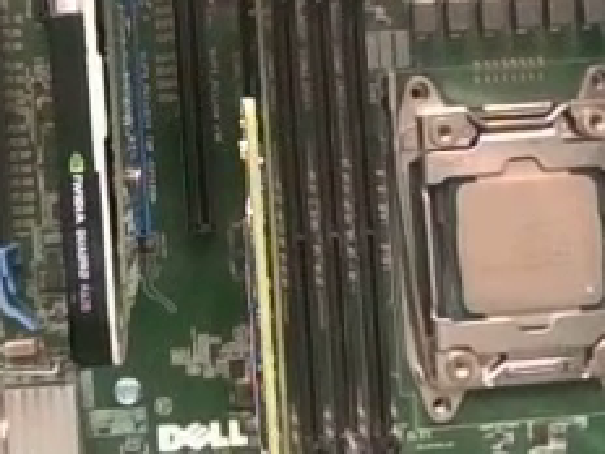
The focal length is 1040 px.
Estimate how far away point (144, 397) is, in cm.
30.7
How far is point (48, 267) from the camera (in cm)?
30.5
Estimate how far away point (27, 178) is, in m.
0.304
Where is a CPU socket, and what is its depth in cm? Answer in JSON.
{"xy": [517, 212], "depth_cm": 30.6}
